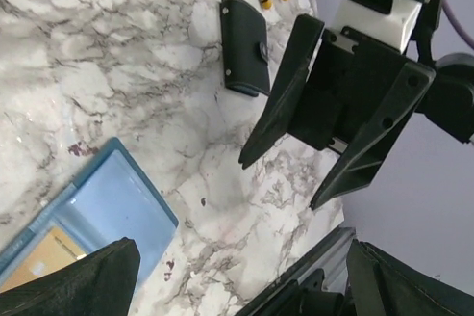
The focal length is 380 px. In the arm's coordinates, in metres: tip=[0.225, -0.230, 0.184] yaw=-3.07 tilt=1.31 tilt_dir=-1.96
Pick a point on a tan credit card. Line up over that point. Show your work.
Tan credit card: pixel (56, 250)
Where the gripper would land: (21, 256)
Offset right in the image ≈ 0.021 m
Offset up in the image ≈ 0.004 m
Image right, in the arm's axes = (cos(yaw), sin(yaw)) = (cos(-3.07), sin(-3.07)) = (-0.997, -0.072)
Image up, in the arm's axes = (-sin(yaw), cos(yaw)) = (0.072, -0.997)
Move = offset right × image right + offset up × image up = 0.021 × (-0.997, -0.072) + 0.004 × (0.072, -0.997) = (-0.021, -0.005) m
New position = tip + move = (0.225, -0.230) + (-0.021, -0.005) = (0.204, -0.235) m
Distance to move = √((-0.021)² + (-0.005)²) = 0.022 m
Already lined up (within 0.02 m)? 0.022 ≥ 0.02, so no
